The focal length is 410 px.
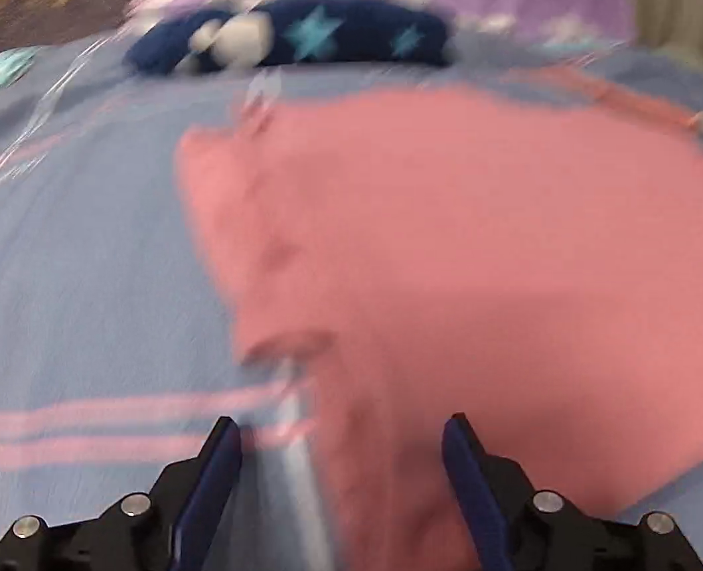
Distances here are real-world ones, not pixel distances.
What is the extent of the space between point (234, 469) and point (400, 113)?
0.24 m

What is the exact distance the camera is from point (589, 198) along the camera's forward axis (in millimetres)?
215

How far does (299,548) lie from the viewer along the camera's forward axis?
96mm

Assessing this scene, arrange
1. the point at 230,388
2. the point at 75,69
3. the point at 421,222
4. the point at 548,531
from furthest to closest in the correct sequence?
the point at 75,69 → the point at 421,222 → the point at 230,388 → the point at 548,531

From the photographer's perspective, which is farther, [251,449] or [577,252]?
[577,252]

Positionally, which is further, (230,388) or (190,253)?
(190,253)

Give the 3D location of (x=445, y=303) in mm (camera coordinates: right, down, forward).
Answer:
(36, 6, 154)

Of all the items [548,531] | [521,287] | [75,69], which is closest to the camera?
[548,531]

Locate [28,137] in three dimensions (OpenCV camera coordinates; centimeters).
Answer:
(-38.3, -18.8, 35.3)

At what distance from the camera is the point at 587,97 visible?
13.97 inches

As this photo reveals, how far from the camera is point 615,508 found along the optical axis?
3.96 inches

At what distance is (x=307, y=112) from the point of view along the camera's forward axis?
0.26 meters

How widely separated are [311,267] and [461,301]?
6.0 centimetres

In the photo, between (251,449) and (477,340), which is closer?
(251,449)

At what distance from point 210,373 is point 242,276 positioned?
43 millimetres

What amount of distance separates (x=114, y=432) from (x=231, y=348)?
53 mm

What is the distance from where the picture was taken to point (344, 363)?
13.4 cm

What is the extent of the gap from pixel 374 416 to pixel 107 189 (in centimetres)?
21.0

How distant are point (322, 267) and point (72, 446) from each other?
0.12 meters

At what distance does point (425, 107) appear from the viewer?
0.27 meters

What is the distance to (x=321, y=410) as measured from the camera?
0.12 metres

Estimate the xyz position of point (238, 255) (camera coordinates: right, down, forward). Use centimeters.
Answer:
(-4.7, -1.3, 16.5)

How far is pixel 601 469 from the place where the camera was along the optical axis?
0.362 feet
